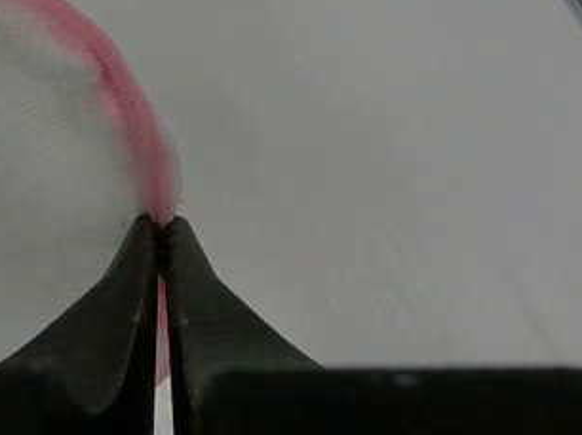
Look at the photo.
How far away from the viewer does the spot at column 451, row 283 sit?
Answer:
Estimated at 14.5 in.
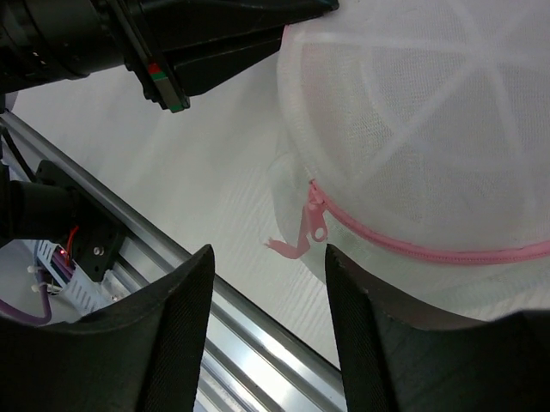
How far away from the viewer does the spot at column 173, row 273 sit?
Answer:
Estimated at 4.4 in.
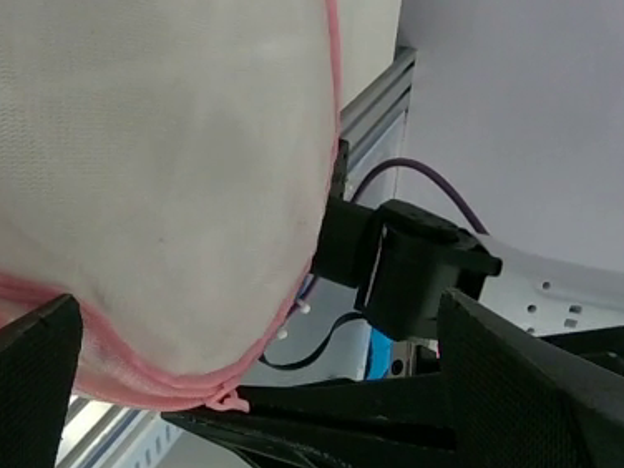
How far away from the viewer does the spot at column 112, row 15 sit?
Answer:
Estimated at 6.3 in.
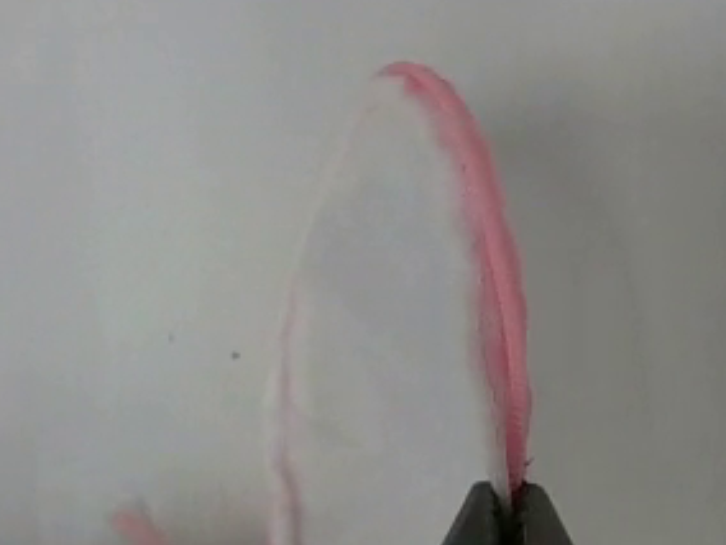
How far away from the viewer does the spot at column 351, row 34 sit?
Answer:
Estimated at 12.2 in.
